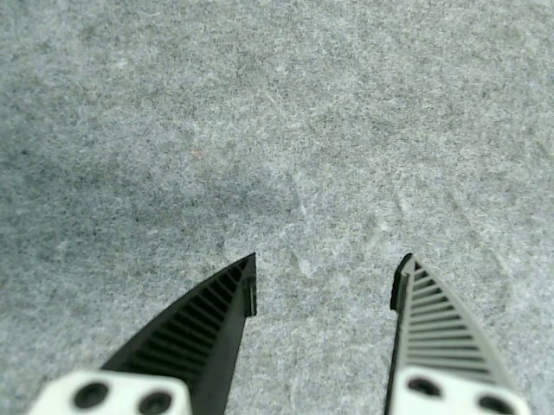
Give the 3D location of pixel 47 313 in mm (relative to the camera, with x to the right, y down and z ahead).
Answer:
(-80, 39, 142)

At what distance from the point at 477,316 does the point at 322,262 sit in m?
0.081

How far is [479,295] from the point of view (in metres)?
0.181

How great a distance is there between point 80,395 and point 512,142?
0.655ft

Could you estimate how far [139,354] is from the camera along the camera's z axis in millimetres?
85

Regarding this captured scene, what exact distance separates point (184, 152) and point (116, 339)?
7.3cm

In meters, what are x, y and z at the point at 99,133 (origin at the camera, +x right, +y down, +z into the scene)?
(-0.064, -0.026, 0.148)

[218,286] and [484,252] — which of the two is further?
[484,252]

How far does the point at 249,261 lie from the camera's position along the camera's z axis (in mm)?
128

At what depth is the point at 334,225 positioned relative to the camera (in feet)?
0.530

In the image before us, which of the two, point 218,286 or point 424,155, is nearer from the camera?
point 218,286

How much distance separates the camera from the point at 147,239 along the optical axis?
0.149 meters

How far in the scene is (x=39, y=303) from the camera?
14.2cm

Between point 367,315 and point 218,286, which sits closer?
point 218,286

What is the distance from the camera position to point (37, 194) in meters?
0.145

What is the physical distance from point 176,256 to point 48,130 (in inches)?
2.58

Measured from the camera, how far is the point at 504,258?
185 mm

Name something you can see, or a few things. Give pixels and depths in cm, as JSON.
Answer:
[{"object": "counter", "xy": [260, 130], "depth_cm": 15.4}]
